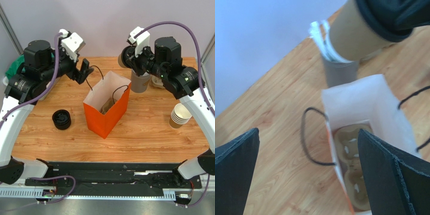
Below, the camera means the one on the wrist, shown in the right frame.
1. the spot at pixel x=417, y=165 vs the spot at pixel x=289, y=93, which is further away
the spot at pixel x=289, y=93
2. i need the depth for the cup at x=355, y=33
roughly 23.0cm
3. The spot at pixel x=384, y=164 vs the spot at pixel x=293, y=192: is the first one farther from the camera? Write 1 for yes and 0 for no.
0
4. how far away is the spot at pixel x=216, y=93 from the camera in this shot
roughly 61.3cm
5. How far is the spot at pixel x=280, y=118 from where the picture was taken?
roughly 63.5cm
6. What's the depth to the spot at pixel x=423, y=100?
roughly 60.4cm
